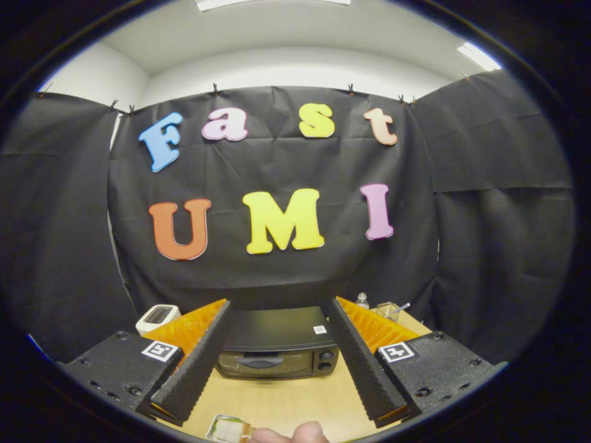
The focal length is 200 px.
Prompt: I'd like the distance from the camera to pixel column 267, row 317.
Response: 54.7 centimeters

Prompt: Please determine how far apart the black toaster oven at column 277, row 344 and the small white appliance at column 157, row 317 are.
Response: 45.9 centimeters

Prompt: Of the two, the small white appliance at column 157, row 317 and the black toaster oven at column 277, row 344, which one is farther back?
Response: the small white appliance

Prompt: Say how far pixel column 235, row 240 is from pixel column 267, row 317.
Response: 42.7 centimeters

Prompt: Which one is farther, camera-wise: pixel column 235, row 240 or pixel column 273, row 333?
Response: pixel column 235, row 240

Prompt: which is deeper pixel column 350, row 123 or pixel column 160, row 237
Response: pixel column 350, row 123

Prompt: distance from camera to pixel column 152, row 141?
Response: 77.8 centimeters

